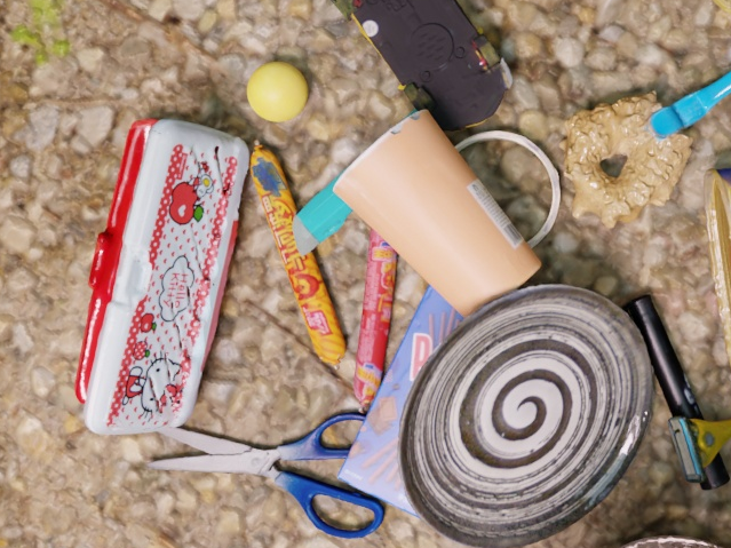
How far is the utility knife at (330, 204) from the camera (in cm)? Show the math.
Edge pixels: (425, 110), (295, 240)
Real size across the view ≈ 12.3 cm
Size in the image = √((425 − 295)² + (240 − 110)²) = 184 px
Focal length ≈ 1050 px
Depth = focal length × real size / size in the image = 1050 × 12.3 / 184 = 70.2 cm
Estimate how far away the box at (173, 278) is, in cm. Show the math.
Edge pixels: (193, 123), (124, 435)
Real size across the view ≈ 20.6 cm
Size in the image = √((193 − 124)² + (435 − 123)²) = 320 px
Depth = focal length × real size / size in the image = 1050 × 20.6 / 320 = 67.6 cm
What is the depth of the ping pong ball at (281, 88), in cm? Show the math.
Edge pixels: (245, 91), (309, 91)
Real size across the view ≈ 4.3 cm
Size in the image = 309 − 245 = 64 px
Depth = focal length × real size / size in the image = 1050 × 4.3 / 64 = 70.5 cm
